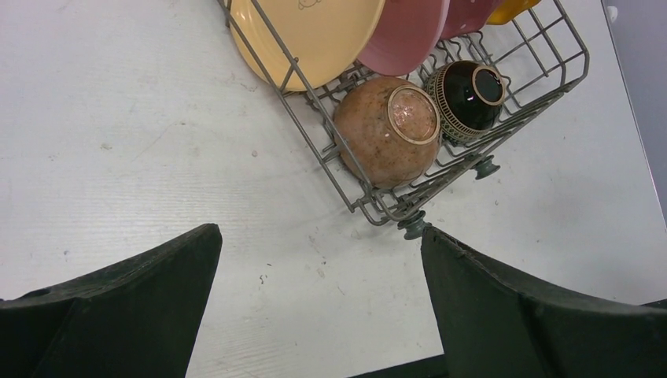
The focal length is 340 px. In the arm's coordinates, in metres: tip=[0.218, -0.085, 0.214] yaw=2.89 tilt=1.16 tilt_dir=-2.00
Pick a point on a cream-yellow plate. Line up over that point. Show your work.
Cream-yellow plate: pixel (315, 35)
Going straight down, the gripper lands at: (247, 256)
Gap right in the image ≈ 0.039 m
Gap up in the image ≈ 0.208 m
Image right, in the arm's axes = (cos(yaw), sin(yaw)) = (cos(2.89), sin(2.89)) = (-0.969, 0.249)
Image up, in the arm's axes = (-sin(yaw), cos(yaw)) = (-0.249, -0.969)
Move = gap right × image right + gap up × image up = 0.039 × (-0.969, 0.249) + 0.208 × (-0.249, -0.969) = (-0.090, -0.192) m
Target = tip + move = (0.218, -0.085) + (-0.090, -0.192) = (0.128, -0.277) m
Distance to move = √((-0.090)² + (-0.192)²) = 0.212 m
Already lined up (within 0.02 m)? 0.212 ≥ 0.02, so no
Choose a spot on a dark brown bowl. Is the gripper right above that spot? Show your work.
Dark brown bowl: pixel (468, 90)
Going straight down, the gripper lands at: (247, 256)
Gap right in the image ≈ 0.241 m
Gap up in the image ≈ 0.201 m
Image right, in the arm's axes = (cos(yaw), sin(yaw)) = (cos(2.89), sin(2.89)) = (-0.969, 0.249)
Image up, in the arm's axes = (-sin(yaw), cos(yaw)) = (-0.249, -0.969)
Move = gap right × image right + gap up × image up = 0.241 × (-0.969, 0.249) + 0.201 × (-0.249, -0.969) = (-0.284, -0.135) m
Target = tip + move = (0.218, -0.085) + (-0.284, -0.135) = (-0.066, -0.220) m
Distance to move = √((-0.284)² + (-0.135)²) = 0.314 m
Lined up (within 0.02 m)? 0.314 ≥ 0.02, so no
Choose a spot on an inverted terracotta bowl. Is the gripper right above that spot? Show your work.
Inverted terracotta bowl: pixel (385, 130)
Going straight down, the gripper lands at: (247, 256)
Gap right in the image ≈ 0.118 m
Gap up in the image ≈ 0.124 m
Image right, in the arm's axes = (cos(yaw), sin(yaw)) = (cos(2.89), sin(2.89)) = (-0.969, 0.249)
Image up, in the arm's axes = (-sin(yaw), cos(yaw)) = (-0.249, -0.969)
Move = gap right × image right + gap up × image up = 0.118 × (-0.969, 0.249) + 0.124 × (-0.249, -0.969) = (-0.145, -0.091) m
Target = tip + move = (0.218, -0.085) + (-0.145, -0.091) = (0.073, -0.176) m
Distance to move = √((-0.145)² + (-0.091)²) = 0.171 m
Lined up (within 0.02 m)? 0.171 ≥ 0.02, so no
